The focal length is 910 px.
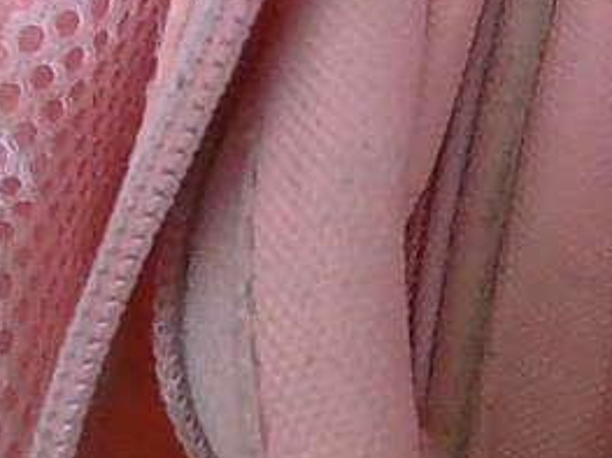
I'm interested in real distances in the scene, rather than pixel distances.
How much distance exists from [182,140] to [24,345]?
0.026 meters

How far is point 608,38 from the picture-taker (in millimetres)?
88

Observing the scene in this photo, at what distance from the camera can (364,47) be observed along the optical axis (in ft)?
0.251

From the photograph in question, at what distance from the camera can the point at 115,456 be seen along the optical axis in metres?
0.089

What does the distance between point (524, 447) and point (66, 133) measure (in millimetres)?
54

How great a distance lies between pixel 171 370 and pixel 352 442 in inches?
0.78

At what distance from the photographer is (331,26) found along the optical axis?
7.6 centimetres

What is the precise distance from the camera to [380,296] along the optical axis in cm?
7.6

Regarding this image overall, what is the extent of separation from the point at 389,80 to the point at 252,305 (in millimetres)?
22

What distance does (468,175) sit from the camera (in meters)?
0.089

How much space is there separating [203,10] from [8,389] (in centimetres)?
3.9

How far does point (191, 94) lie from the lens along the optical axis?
0.074m

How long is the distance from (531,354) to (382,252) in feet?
0.083

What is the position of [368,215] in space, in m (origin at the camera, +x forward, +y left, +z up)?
(0.076, -0.005, 0.001)

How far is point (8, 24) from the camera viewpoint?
0.262 feet

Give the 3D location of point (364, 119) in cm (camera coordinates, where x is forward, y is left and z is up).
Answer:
(7.6, -0.5, 0.9)

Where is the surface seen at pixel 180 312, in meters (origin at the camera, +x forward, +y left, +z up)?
(0.083, 0.011, -0.007)

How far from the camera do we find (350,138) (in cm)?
7.6
